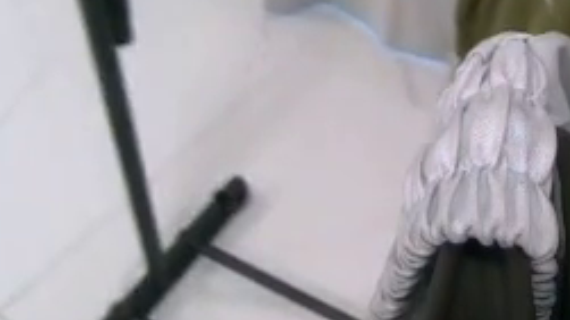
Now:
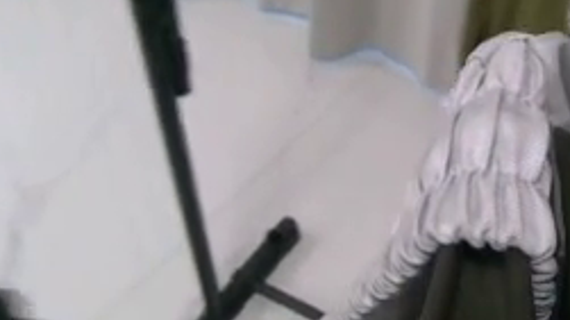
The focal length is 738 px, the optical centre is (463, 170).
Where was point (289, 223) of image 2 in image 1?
[238, 183]
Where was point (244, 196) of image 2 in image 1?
[189, 154]
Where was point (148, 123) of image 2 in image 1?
[84, 72]
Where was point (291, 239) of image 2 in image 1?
[240, 200]
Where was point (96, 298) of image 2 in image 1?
[29, 257]
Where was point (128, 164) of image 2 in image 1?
[66, 116]
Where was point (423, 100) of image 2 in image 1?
[384, 60]
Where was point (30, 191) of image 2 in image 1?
out of view
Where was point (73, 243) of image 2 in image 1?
[5, 199]
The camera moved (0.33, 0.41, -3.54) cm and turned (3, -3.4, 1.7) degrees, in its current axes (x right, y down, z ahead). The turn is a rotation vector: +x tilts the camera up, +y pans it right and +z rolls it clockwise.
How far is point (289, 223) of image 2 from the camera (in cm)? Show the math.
Same point in image 1: (238, 183)
Lens distortion: small
Without the rotation = (238, 183) rotated by (-3, 3.4, -1.7) degrees = (286, 227)
Disparity in y = 227 - 223 = 4 px, too small to triangulate
Depth ≈ 120.3 cm
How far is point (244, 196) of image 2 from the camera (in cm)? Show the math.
Same point in image 1: (189, 154)
Lens distortion: small
Without the rotation = (189, 154) rotated by (-3, 3.4, -1.7) degrees = (238, 200)
Disparity in x = 238 - 244 = -6 px, too small to triangulate
Depth ≈ 127.3 cm
